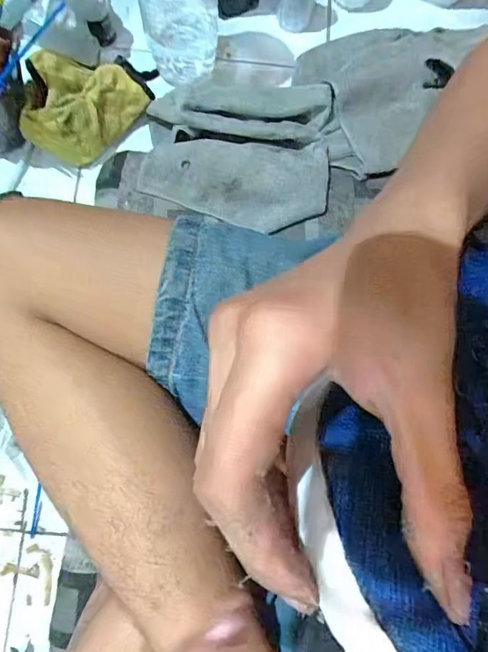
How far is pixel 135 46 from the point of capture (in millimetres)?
596

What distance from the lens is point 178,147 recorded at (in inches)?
20.30

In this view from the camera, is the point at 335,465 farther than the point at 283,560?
Yes

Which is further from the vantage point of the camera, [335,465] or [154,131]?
[154,131]

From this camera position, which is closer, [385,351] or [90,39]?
[385,351]

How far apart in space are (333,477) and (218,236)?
0.237 m

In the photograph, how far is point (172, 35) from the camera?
1.768ft

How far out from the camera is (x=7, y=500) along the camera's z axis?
47.2 cm

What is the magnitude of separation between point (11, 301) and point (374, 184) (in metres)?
0.404

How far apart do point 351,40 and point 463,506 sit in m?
0.618

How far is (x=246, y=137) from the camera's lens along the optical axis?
1.737ft

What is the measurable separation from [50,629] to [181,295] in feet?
1.164

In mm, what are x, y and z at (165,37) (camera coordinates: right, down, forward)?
(-93, -340, 536)

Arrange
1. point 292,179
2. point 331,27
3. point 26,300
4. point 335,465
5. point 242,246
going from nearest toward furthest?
point 335,465
point 26,300
point 242,246
point 292,179
point 331,27

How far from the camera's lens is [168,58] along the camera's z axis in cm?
55.4

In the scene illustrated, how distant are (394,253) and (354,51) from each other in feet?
1.729

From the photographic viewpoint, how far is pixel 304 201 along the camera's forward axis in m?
0.501

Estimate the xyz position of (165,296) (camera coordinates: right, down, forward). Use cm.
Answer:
(-5.6, -2.1, 32.2)

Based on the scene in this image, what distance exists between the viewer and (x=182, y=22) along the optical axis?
21.20 inches

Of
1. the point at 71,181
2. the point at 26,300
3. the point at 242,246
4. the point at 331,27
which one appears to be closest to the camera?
the point at 26,300

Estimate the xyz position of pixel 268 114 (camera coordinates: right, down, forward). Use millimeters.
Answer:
(29, -248, 533)

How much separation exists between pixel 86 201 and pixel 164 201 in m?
0.125

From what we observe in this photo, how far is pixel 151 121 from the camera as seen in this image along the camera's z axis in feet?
1.822
